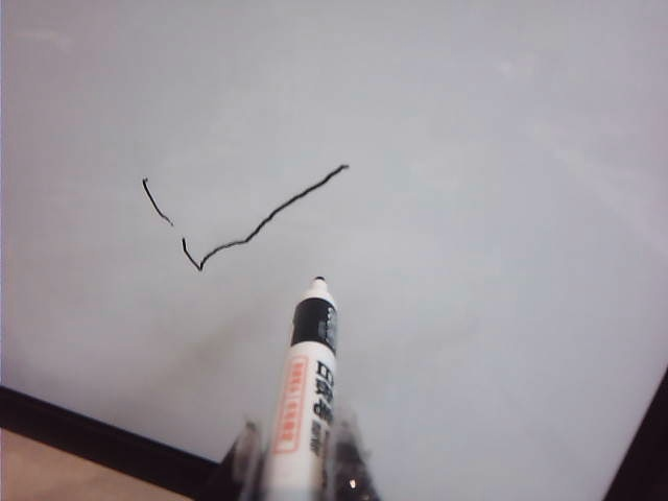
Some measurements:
### Would you say the surface at (596, 30) or the surface at (582, 401) is farther from the camera? Answer in a sentence.
My answer is the surface at (582, 401).

### how far apart the surface at (582, 401) and the surface at (353, 19)
Give it in millimetres. Tell me briefly.
About 260 millimeters, straight-line.

### Please tell me the depth of the surface at (514, 328) as seen from the camera. Give it in millimetres. Answer in a sentence.
It's about 286 millimeters away.

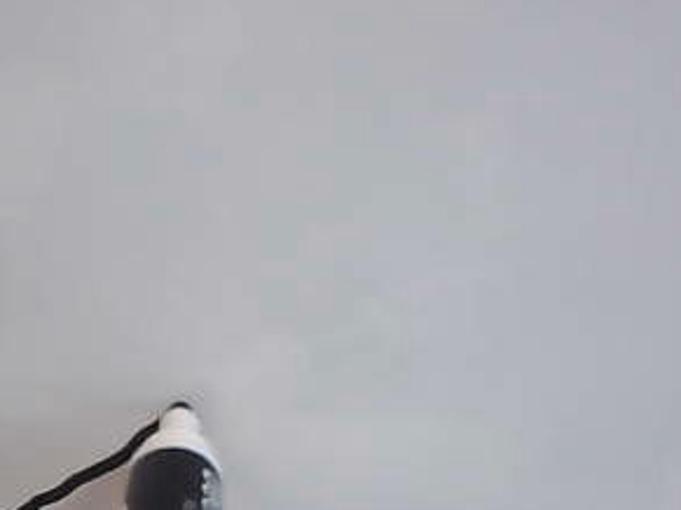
### how far apart the surface at (40, 347) and the surface at (71, 424)
Give it in millimetres. Tell me briefly.
About 16 millimeters, straight-line.

### Please tell me the depth of the surface at (71, 424) as seen from the camera. Give it in millimetres. Answer in a sentence.
It's about 192 millimeters away.

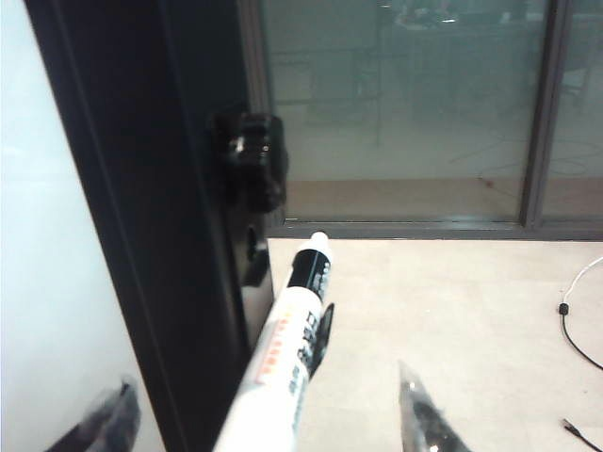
### how far apart the surface at (384, 79) and the surface at (299, 56)
Give it in millimetres. Tell me briefly.
About 328 millimeters, straight-line.

### Please tell me the depth of the slim white plastic pen at (284, 367) as seen from the camera. Give it in millimetres. Answer in a sentence.
It's about 96 millimeters away.

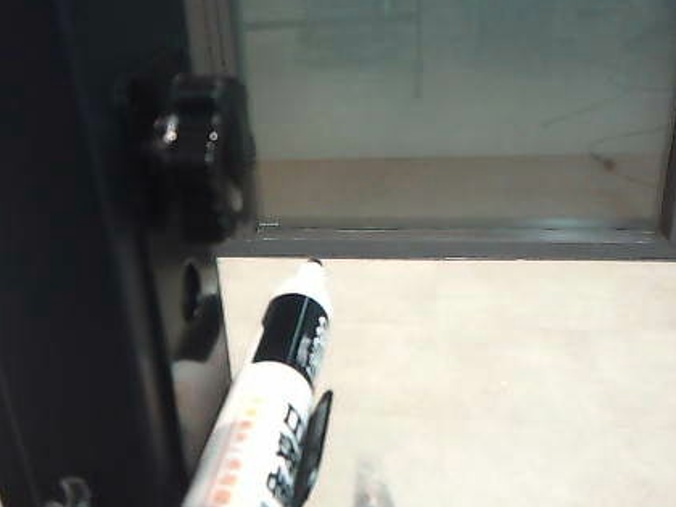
### how far apart the pen at (251, 477) and the surface at (427, 269)
Give it in millimetres. Tell me briefly.
About 1725 millimeters, straight-line.

### Please tell me the depth of the pen at (251, 477) as seen from the camera. Give it in millimetres. Answer in a sentence.
It's about 100 millimeters away.

